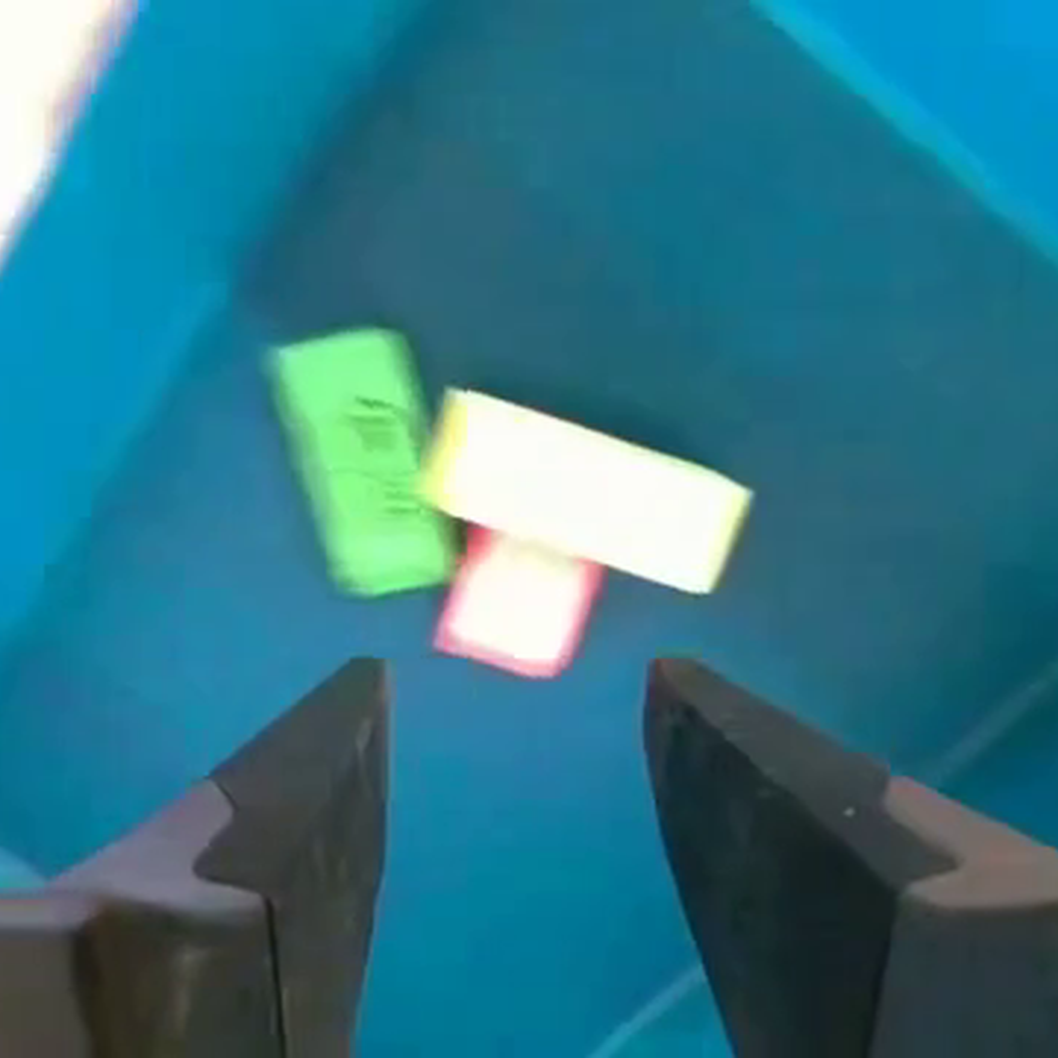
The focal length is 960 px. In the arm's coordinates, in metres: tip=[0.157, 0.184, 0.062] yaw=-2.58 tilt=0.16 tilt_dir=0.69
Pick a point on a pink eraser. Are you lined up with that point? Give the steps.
Pink eraser: at (521, 598)
Where the gripper would land: (555, 513)
Error right in the image ~ -0.005 m
Error up in the image ~ -0.019 m
Image right, in the arm's axes = (cos(yaw), sin(yaw)) = (cos(-2.58), sin(-2.58)) = (-0.846, -0.533)
Image up, in the arm's axes = (-sin(yaw), cos(yaw)) = (0.533, -0.846)
Move = error right * image right + error up * image up = -0.005 * (-0.846, -0.533) + (-0.019) * (0.533, -0.846) = (-0.006, 0.019) m
New position = tip + move = (0.157, 0.184) + (-0.006, 0.019) = (0.151, 0.203) m
Length of the move = sqrt((-0.006)**2 + 0.019**2) = 0.01992 m
Lined up (within 0.02 m)? 0.01992 < 0.02, so yes
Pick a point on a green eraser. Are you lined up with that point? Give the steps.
Green eraser: at (351, 409)
Where the gripper would land: (555, 513)
Error right in the image ~ -0.036 m
Error up in the image ~ 0.016 m
Image right, in the arm's axes = (cos(yaw), sin(yaw)) = (cos(-2.58), sin(-2.58)) = (-0.846, -0.533)
Image up, in the arm's axes = (-sin(yaw), cos(yaw)) = (0.533, -0.846)
Move = error right * image right + error up * image up = -0.036 * (-0.846, -0.533) + 0.016 * (0.533, -0.846) = (0.039, 0.006) m
New position = tip + move = (0.157, 0.184) + (0.039, 0.006) = (0.196, 0.190) m
Length of the move = sqrt(0.039**2 + 0.006**2) = 0.039 m
Lined up (within 0.02 m)? 0.039 >= 0.02, so no
